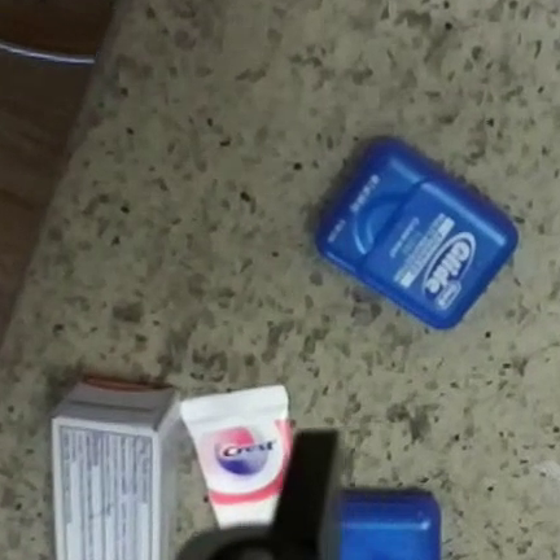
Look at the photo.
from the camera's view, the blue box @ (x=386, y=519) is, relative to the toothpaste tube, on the right.
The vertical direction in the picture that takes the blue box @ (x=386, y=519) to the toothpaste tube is up.
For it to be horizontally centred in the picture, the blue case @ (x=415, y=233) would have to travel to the left.
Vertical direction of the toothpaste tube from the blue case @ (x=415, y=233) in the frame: down
